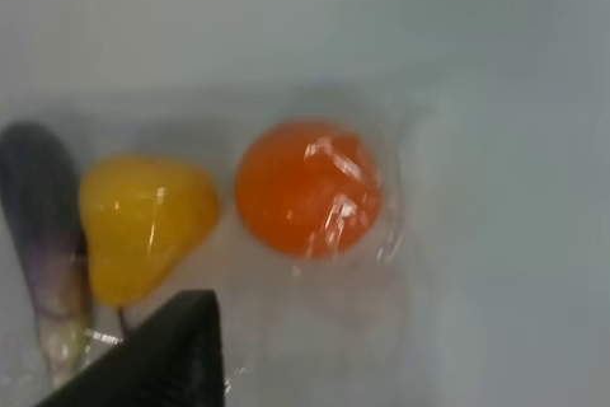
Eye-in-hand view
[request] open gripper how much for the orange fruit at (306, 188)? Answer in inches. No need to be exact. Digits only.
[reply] 3
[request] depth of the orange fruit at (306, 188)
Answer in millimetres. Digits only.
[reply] 391
